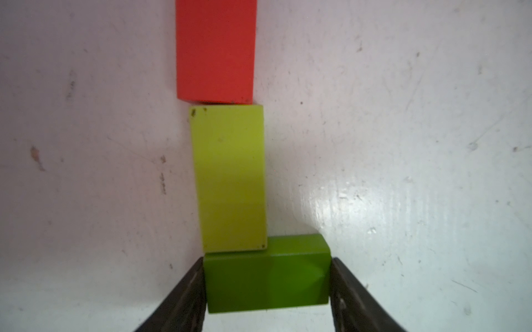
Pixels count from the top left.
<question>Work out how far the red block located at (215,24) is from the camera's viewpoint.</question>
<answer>Estimated at 6.7 cm.</answer>
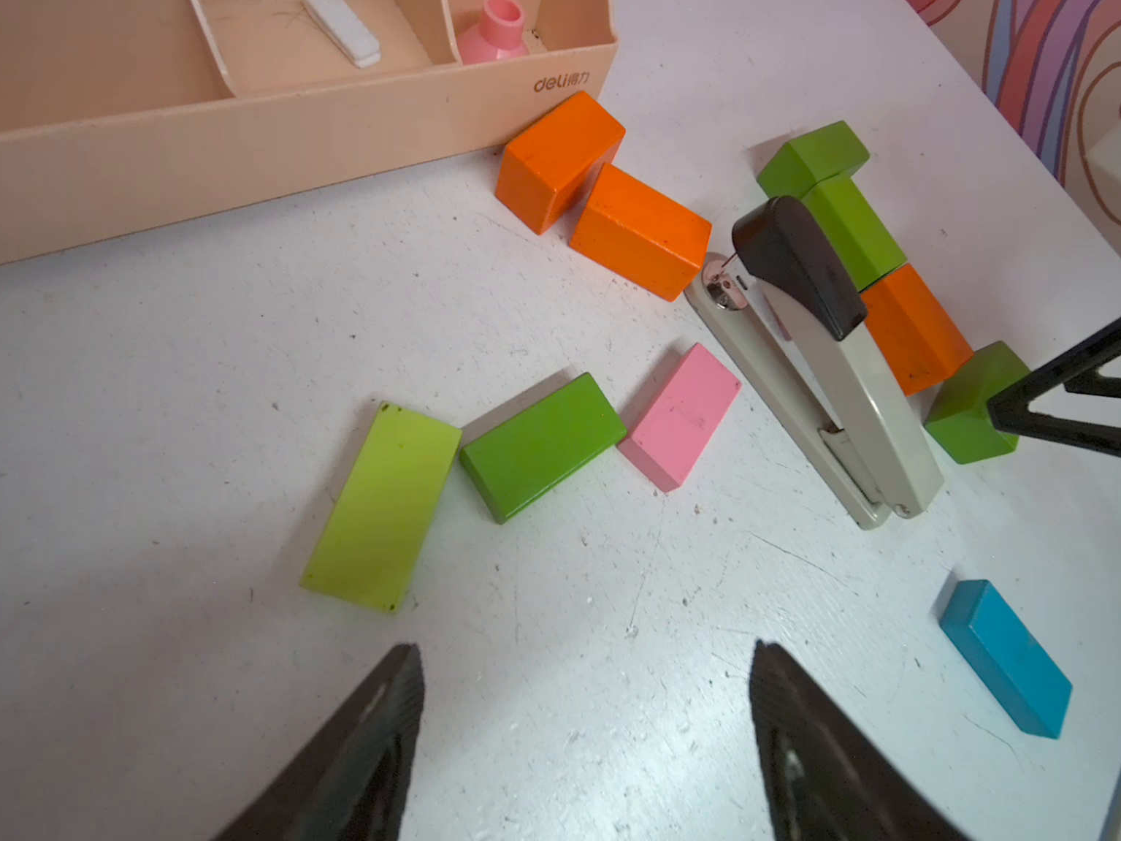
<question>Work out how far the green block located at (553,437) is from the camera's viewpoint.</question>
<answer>Estimated at 18.6 cm.</answer>
